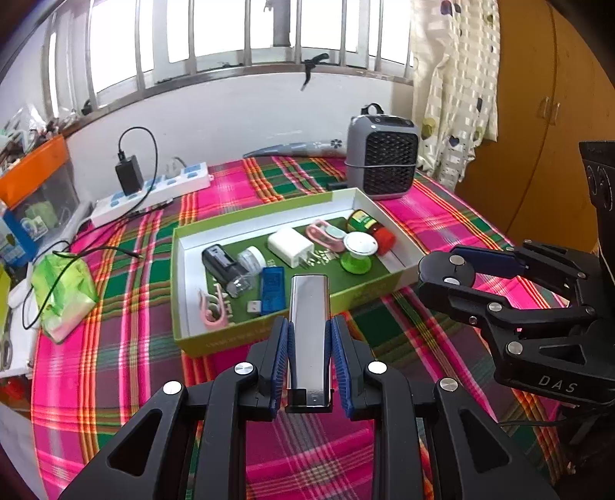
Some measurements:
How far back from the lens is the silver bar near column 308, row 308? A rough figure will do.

5 inches

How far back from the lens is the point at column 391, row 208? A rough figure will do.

13 inches

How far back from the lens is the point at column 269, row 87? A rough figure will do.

19 inches

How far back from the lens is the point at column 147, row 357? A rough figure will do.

7 inches

